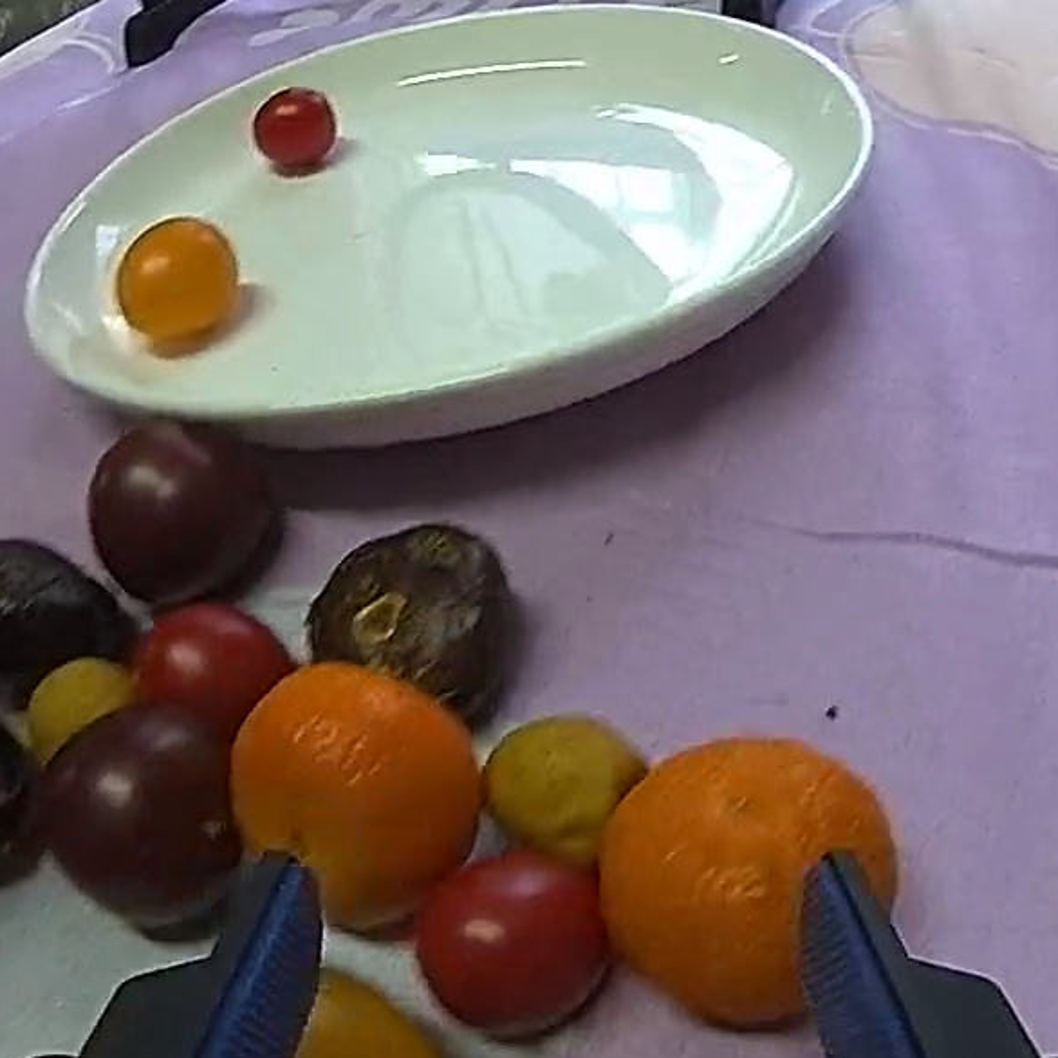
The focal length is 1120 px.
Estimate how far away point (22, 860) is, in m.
0.202
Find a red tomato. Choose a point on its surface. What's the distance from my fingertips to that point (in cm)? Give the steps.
Where the fingertips would meet: pixel (571, 901), depth ≈ 12.9 cm
Red tomato: pixel (515, 941), depth ≈ 15.7 cm
Forward = object depth - fingertip depth = 15.7 - 12.9 = 2.8 cm
Right of the fingertips ≈ -0.8 cm
Down from the fingertips ≈ 1.4 cm
Straight-line distance = √(forward² + right² + down²) = √(2.8² + (-0.8)² + 1.4²) = 3.2 cm
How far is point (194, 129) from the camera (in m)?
0.372
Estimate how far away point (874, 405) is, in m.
0.257
